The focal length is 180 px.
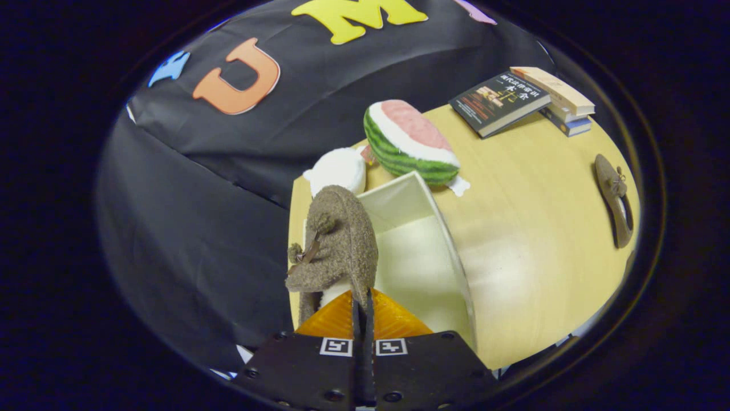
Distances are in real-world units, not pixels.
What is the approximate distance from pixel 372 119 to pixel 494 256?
15.61 inches

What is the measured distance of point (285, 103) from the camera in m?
0.476

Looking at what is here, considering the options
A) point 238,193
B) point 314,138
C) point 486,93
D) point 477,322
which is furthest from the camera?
point 238,193

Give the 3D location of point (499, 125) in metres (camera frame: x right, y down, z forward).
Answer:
(0.303, -0.222, 0.304)

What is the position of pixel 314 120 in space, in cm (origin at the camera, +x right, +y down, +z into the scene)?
(-19.9, -35.9, 56.7)

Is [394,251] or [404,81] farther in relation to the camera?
[404,81]

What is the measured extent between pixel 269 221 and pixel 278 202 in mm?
144

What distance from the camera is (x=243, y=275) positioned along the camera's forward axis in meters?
0.643

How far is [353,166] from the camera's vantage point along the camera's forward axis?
0.412 metres

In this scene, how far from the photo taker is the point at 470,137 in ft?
1.248

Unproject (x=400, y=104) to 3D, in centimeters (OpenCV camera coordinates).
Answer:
(6.9, -27.5, 35.8)

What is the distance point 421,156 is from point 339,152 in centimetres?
22.4

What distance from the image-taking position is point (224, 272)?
57.0cm

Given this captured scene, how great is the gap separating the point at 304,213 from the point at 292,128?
1.192 feet

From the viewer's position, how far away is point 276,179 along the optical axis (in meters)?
0.789

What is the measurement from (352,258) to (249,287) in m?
0.849

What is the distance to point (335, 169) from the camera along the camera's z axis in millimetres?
407

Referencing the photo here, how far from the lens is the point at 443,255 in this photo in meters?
0.301

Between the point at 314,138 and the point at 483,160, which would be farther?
the point at 314,138

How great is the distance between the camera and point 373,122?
1.155 ft

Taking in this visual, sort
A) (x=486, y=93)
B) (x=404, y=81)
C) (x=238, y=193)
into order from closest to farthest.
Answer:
(x=486, y=93)
(x=404, y=81)
(x=238, y=193)

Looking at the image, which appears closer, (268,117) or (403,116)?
(403,116)

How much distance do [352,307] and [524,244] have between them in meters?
0.313
